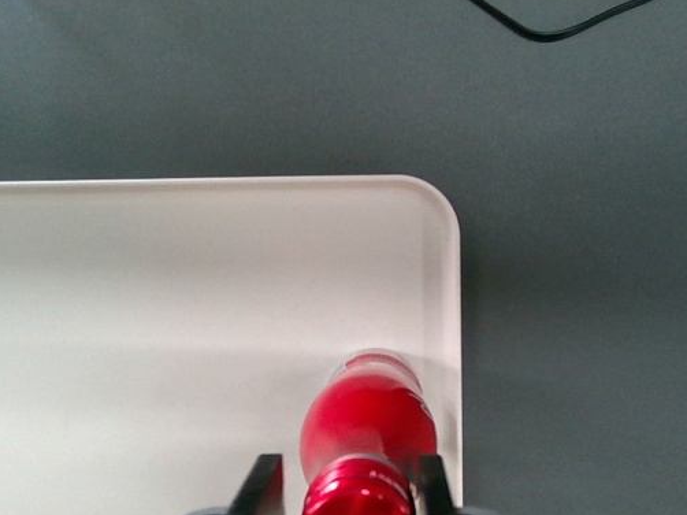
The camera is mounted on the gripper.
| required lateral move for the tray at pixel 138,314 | left |
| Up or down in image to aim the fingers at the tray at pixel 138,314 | up |
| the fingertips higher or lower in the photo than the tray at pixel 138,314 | lower |
